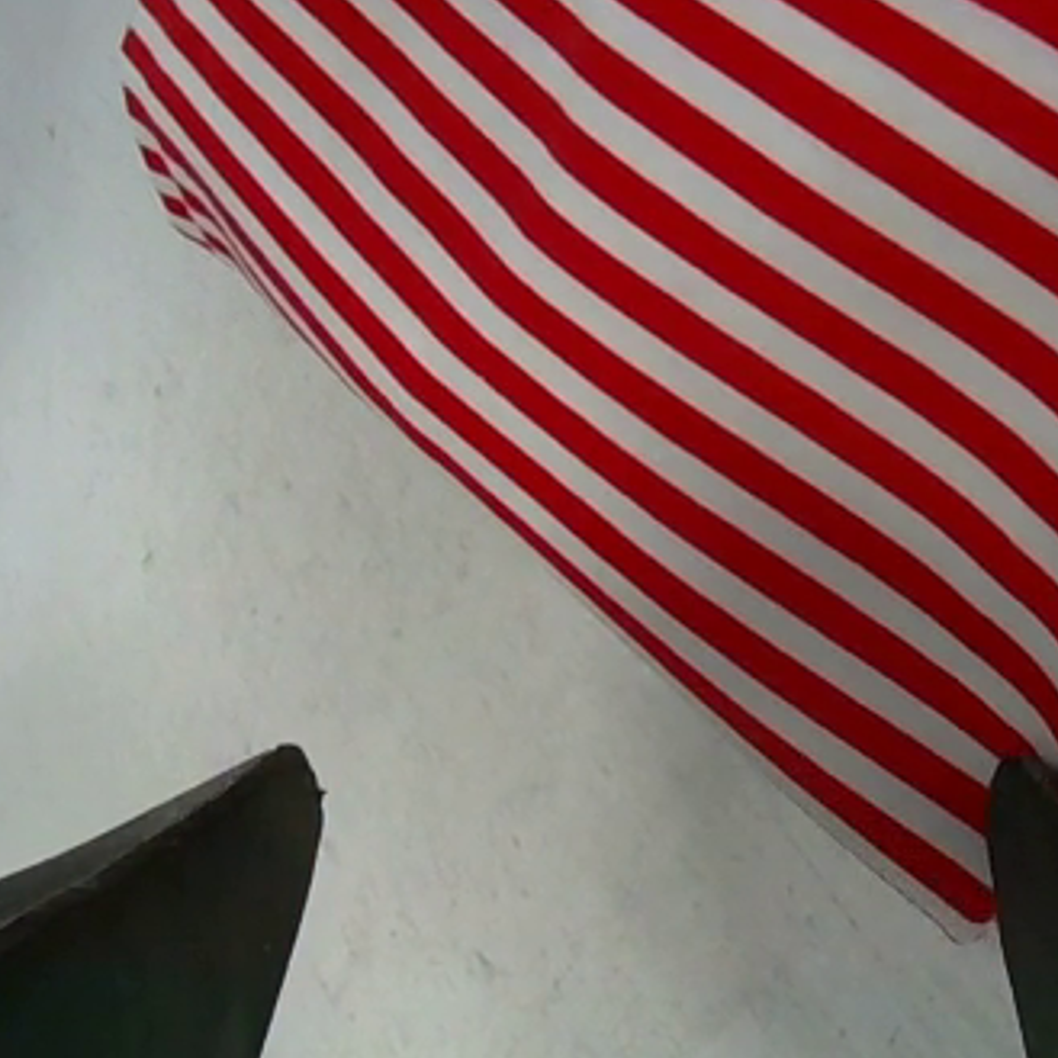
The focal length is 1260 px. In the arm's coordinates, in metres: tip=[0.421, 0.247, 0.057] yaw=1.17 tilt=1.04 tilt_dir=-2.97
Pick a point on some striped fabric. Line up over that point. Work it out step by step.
Striped fabric: pixel (1011, 297)
Where the gripper would land: (768, 764)
Error right in the picture: about 0.039 m
Error up in the picture: about 0.054 m
Picture right, in the arm's axes = (cos(yaw), sin(yaw)) = (cos(1.17), sin(1.17)) = (0.390, 0.921)
Picture up, in the arm's axes = (-sin(yaw), cos(yaw)) = (-0.921, 0.390)
Move = error right * picture right + error up * picture up = 0.039 * (0.390, 0.921) + 0.054 * (-0.921, 0.390) = (-0.035, 0.057) m
Goal = tip + move = (0.421, 0.247) + (-0.035, 0.057) = (0.386, 0.304) m
Distance to move = sqrt((-0.035)^2 + 0.057^2) = 0.067 m
Already lined up (within 0.02 m)? 0.067 >= 0.02, so no
